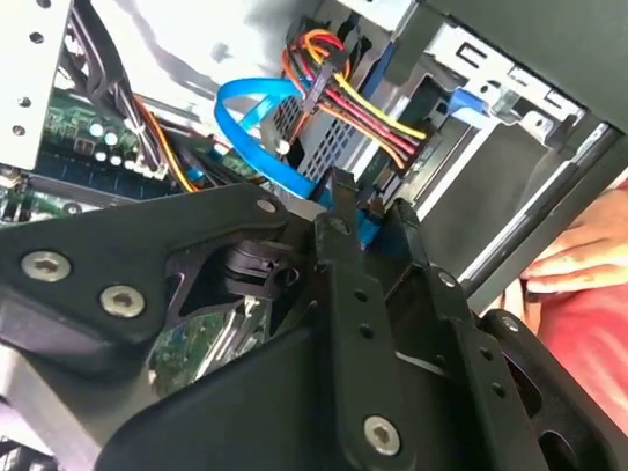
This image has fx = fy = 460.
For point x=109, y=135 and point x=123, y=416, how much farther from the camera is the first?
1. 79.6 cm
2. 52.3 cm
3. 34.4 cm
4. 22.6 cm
4
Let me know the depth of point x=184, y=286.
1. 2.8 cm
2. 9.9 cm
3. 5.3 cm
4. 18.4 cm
2
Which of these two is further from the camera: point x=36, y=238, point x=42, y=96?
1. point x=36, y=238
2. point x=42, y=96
2
